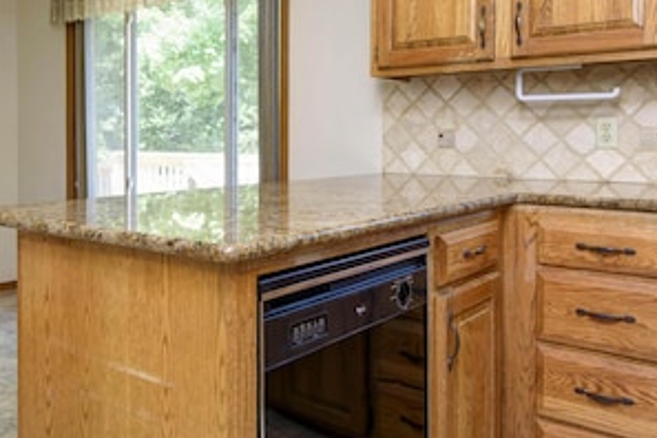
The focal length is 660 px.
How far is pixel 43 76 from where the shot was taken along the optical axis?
449 centimetres

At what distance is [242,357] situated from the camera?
1112mm

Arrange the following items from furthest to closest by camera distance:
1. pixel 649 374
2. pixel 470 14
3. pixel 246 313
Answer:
1. pixel 470 14
2. pixel 649 374
3. pixel 246 313

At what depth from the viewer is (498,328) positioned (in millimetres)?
2078

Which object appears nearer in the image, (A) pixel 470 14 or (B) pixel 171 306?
(B) pixel 171 306

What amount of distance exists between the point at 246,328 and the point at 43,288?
539 millimetres

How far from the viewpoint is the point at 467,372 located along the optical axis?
1.88 metres

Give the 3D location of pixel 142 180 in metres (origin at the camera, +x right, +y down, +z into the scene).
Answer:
(-1.18, -0.25, 4.05)

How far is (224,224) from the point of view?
1.26m

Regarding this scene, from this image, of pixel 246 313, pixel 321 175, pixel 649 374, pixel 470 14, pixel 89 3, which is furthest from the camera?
pixel 89 3

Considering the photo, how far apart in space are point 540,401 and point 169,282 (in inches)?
53.6

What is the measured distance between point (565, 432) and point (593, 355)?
10.1 inches

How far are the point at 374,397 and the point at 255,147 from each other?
2.16 m

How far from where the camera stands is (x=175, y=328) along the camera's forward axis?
1.16 m

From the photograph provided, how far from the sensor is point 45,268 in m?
1.36

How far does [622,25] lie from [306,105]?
4.99ft

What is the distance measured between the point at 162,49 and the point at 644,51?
2724mm

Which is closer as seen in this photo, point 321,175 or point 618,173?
point 618,173

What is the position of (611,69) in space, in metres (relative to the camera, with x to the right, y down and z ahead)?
(1.00, -0.54, 2.37)

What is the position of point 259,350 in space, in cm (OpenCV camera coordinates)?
(-12, 22, 114)

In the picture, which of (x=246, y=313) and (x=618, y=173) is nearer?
(x=246, y=313)

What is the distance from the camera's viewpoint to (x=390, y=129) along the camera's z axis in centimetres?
291

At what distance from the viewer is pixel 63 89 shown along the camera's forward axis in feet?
14.3
